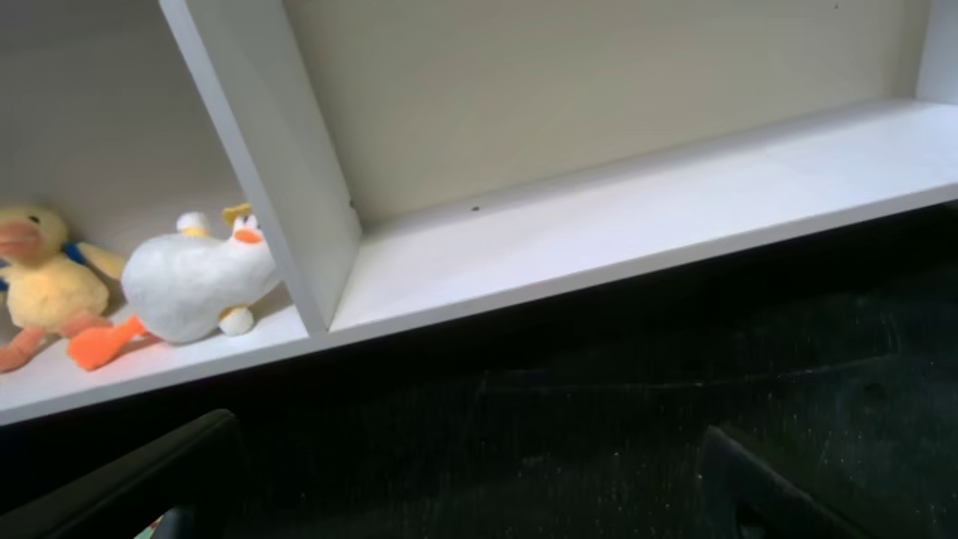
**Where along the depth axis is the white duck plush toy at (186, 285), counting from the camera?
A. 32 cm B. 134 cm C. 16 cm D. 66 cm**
A

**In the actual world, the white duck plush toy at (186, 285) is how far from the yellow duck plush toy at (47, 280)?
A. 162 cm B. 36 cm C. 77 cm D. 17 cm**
D

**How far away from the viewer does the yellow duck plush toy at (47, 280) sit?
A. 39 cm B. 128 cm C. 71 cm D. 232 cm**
A

